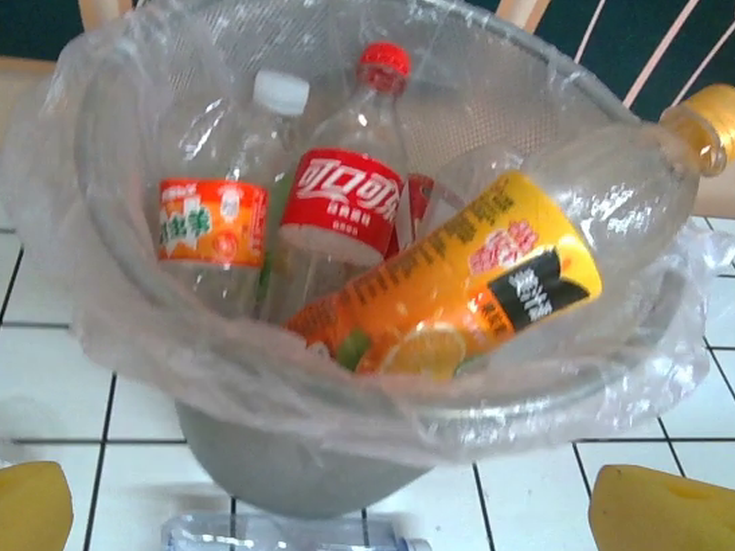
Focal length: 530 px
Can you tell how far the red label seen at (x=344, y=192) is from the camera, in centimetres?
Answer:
27.7
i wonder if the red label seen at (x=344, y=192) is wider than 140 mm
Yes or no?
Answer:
no
